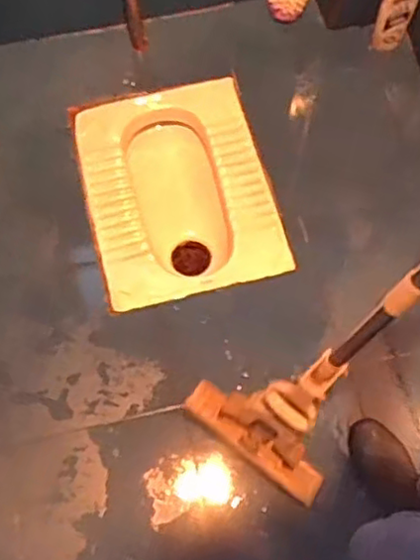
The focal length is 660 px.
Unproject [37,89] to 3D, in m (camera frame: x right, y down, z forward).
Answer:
(-0.424, -0.468, 1.590)

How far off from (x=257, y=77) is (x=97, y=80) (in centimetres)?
40.6

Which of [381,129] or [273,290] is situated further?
[381,129]

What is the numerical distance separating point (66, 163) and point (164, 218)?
11.01 inches

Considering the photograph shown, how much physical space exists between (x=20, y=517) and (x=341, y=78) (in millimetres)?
1233

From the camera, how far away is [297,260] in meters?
1.389

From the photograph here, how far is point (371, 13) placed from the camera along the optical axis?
1.588 meters

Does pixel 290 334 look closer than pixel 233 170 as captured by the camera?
Yes

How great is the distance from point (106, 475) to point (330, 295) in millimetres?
560

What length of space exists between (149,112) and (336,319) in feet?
2.074

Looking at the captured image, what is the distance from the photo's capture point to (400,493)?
1176mm

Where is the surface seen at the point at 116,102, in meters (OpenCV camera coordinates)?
(-0.216, -0.410, 1.496)

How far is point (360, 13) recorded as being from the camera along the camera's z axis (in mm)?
1597

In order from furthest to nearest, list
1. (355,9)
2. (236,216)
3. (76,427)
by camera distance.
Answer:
(355,9) → (236,216) → (76,427)

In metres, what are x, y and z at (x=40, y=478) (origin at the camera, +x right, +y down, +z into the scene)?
(-0.313, 0.363, 1.235)

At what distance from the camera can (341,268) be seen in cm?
138.8

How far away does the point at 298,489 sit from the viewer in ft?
3.830

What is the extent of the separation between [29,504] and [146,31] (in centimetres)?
108.3

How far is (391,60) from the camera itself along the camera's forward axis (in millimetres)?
1583

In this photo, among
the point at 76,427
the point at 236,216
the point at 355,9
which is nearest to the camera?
the point at 76,427

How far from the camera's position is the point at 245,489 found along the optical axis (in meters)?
1.206

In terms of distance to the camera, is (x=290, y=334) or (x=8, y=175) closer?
(x=290, y=334)

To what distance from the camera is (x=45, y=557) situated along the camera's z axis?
46.68 inches
